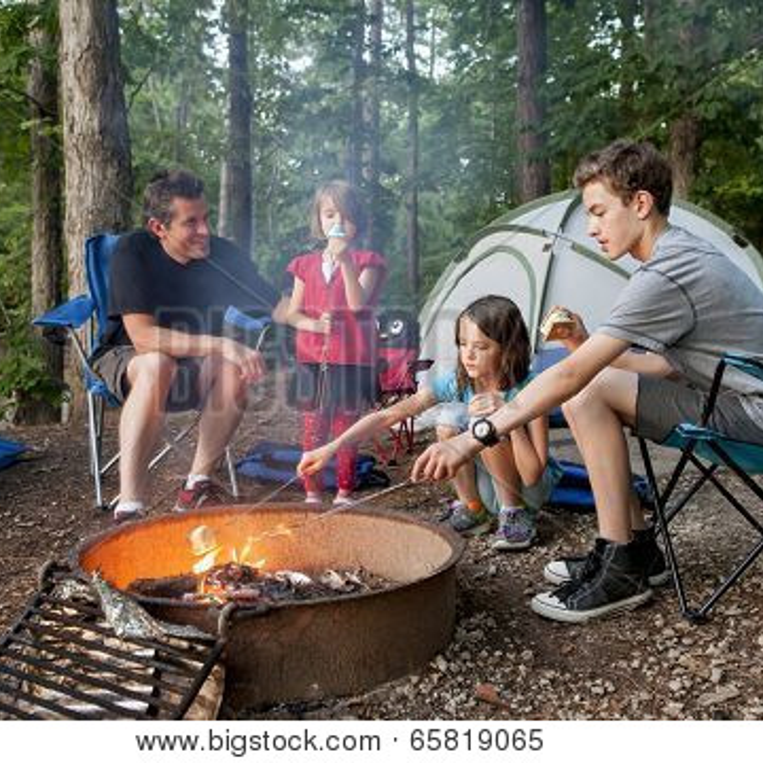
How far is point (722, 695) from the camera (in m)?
1.867
